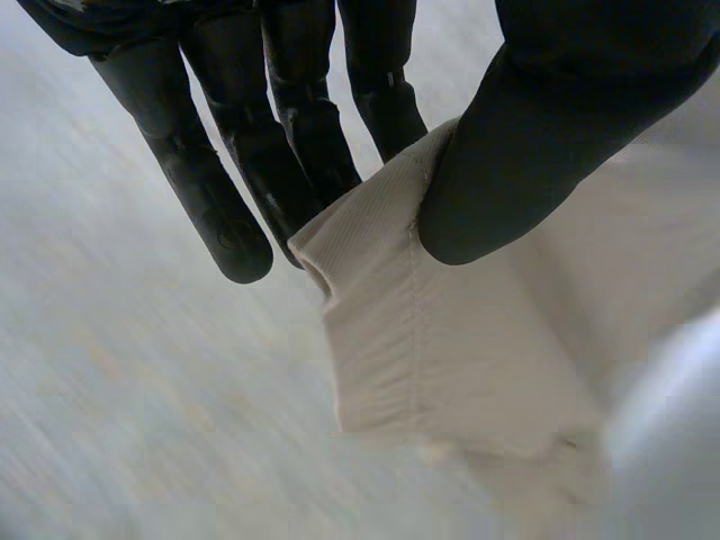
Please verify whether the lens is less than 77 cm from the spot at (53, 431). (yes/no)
yes

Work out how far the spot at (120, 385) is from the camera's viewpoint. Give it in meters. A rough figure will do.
roughly 0.59 m

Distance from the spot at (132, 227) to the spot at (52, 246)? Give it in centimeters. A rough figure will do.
roughly 11 cm

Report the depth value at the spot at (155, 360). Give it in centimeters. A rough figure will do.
roughly 60 cm

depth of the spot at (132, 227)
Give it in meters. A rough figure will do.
roughly 0.63 m

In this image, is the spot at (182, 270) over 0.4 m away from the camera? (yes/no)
yes

